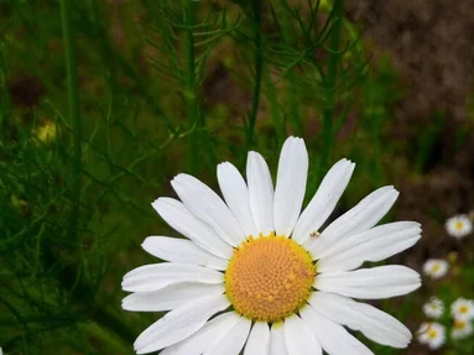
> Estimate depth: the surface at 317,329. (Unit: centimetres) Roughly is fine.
Close to 18 cm.
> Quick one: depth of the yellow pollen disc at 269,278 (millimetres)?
Roughly 190 mm from the viewpoint.
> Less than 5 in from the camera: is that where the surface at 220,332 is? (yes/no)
No.
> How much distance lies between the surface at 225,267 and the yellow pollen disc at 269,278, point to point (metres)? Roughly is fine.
They're about 0.01 m apart.
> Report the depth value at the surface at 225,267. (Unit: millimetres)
It's roughly 197 mm from the lens.
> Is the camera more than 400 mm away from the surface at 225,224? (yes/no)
No.
